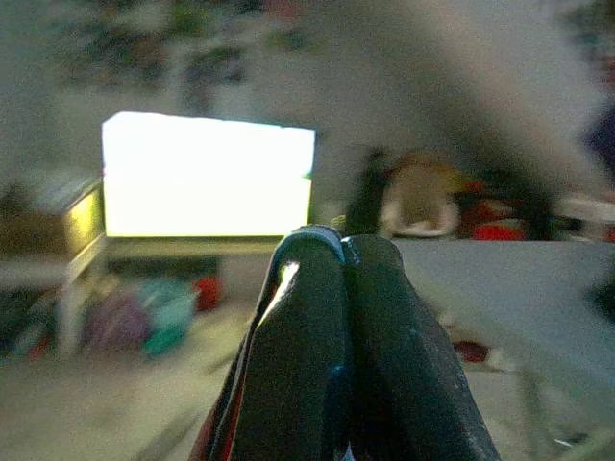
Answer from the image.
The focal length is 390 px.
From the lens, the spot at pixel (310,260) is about 78 millimeters away.
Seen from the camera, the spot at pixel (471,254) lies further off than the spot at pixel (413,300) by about 831 millimeters.
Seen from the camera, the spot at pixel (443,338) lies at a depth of 64 millimeters.
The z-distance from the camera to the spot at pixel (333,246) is 84 millimeters.
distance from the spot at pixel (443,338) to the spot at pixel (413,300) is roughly 8 millimeters
